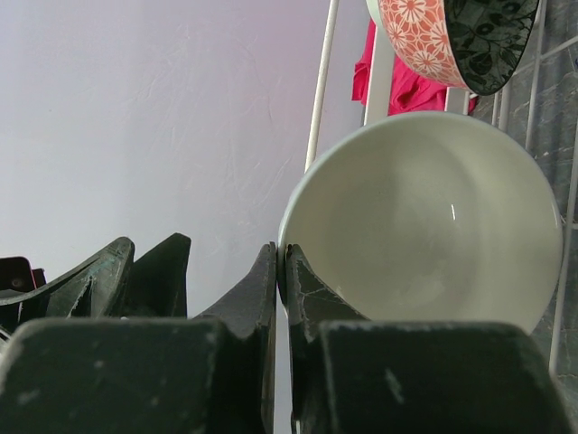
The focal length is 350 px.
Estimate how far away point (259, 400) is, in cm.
6.2
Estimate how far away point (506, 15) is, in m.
0.196
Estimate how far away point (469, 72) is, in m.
0.187
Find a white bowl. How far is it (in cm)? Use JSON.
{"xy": [426, 217], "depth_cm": 17.4}
